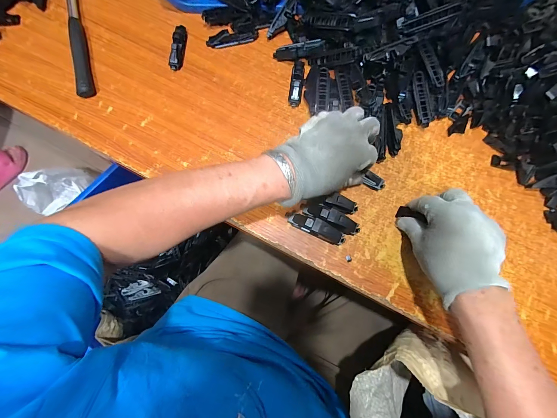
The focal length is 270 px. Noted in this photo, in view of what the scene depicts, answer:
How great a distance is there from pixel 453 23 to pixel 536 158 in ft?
0.731

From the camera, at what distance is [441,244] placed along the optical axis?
0.275m

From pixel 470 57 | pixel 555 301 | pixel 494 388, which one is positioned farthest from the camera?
pixel 470 57

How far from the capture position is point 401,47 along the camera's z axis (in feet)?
1.207

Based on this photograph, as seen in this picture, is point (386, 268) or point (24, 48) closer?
point (386, 268)

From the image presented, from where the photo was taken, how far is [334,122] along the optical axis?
30.8 cm

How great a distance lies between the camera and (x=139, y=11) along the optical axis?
1.470 feet

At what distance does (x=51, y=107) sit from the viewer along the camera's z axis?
393mm

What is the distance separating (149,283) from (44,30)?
55.0 cm

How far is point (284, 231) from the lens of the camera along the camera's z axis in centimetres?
36.2

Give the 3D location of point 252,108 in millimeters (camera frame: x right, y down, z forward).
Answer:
(-40, -152, 405)

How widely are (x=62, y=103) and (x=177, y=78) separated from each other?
0.171 meters

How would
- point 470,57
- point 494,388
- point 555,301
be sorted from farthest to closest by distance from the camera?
point 470,57, point 555,301, point 494,388

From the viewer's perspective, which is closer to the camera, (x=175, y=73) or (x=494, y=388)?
(x=494, y=388)

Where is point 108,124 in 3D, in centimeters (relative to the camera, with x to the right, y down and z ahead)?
(-24.9, -12.4, 39.0)

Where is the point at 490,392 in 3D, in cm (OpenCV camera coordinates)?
(19.3, 16.8, 24.5)

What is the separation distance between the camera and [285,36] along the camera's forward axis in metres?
0.443

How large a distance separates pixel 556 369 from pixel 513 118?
1.087 ft

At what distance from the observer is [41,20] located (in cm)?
43.3

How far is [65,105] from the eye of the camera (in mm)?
394

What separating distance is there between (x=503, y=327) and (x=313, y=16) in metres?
0.464

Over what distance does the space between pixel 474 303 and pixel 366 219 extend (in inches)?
5.89
